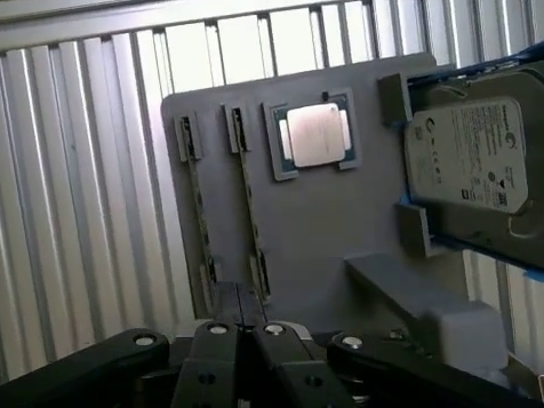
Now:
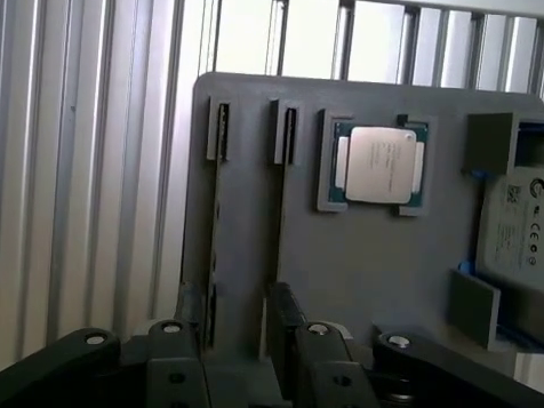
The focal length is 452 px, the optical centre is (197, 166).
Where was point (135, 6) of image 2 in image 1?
[102, 57]
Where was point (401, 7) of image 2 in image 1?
[306, 9]
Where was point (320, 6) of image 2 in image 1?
[243, 23]
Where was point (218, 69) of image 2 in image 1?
[176, 90]
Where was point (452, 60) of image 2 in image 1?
[356, 39]
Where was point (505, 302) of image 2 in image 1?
[431, 216]
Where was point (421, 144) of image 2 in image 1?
[343, 111]
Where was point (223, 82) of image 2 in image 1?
[181, 100]
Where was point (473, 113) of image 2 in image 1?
[379, 78]
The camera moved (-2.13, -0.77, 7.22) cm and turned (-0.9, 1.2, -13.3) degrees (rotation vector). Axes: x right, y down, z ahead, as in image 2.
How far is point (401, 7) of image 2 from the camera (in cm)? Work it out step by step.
In image 1: (306, 9)
Lens distortion: small
Corrected for the turn = (306, 9) rotated by (0.9, -1.2, 13.3) degrees = (331, 30)
Parallax in x = 331 - 401 = -70 px
Pixels from centre = 331 - 197 = 134 px
Depth = (focal length × move right - pixels from centre × move ahead) / parallax = (452 × (-2.13) - 134 × 7.22) / (-70) = (-962.76 - 967.48) / (-70) = -1930.24 / (-70) = 27.6 cm
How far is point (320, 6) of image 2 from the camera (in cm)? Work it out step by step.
In image 1: (243, 23)
Lens distortion: small
Corrected for the turn = (243, 23) rotated by (0.9, -1.2, 13.3) degrees = (266, 29)
Parallax in x = 266 - 320 = -54 px
Pixels from centre = 266 - 197 = 69 px
Depth = (focal length × move right - pixels from centre × move ahead) / parallax = (452 × (-2.13) - 69 × 7.22) / (-54) = (-962.76 - 498.18) / (-54) = -1460.94 / (-54) = 27.1 cm
